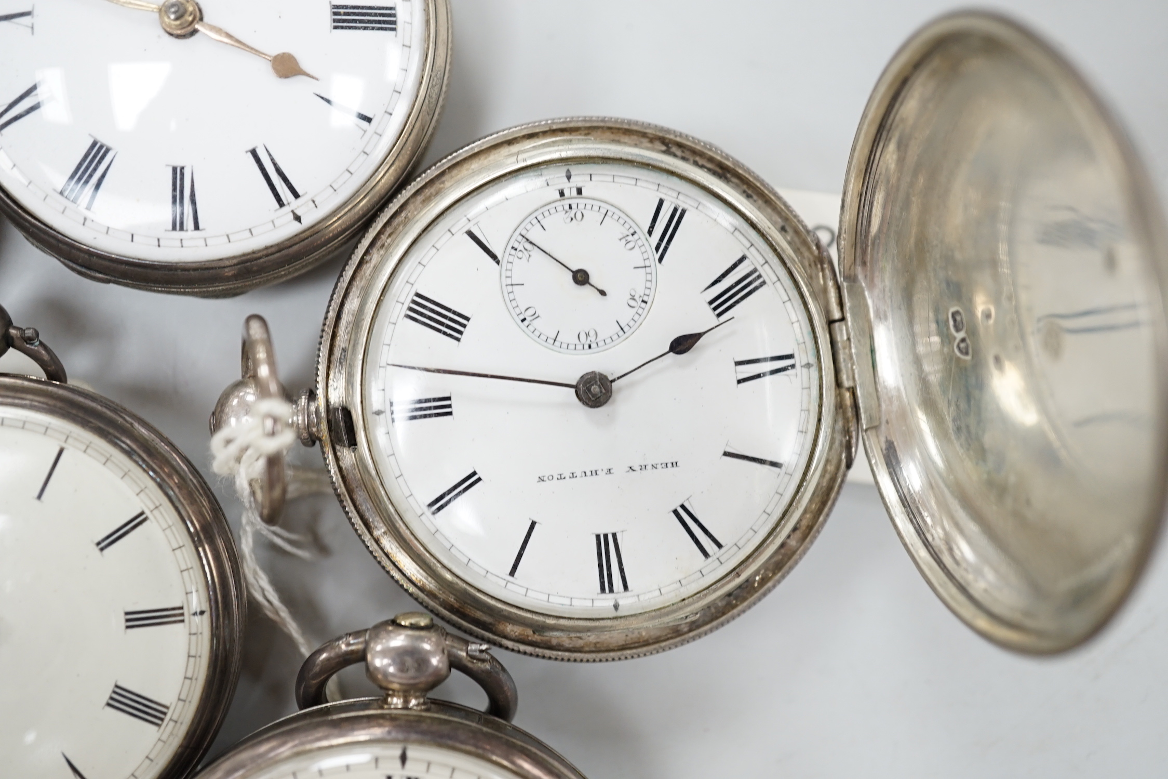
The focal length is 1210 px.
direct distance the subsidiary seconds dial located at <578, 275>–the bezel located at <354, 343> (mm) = 22
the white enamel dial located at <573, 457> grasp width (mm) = 43
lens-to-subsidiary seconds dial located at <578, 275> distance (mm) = 113
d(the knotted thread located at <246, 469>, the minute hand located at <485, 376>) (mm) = 23
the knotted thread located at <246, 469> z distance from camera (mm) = 108
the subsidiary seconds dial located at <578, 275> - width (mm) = 15
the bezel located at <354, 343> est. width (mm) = 51
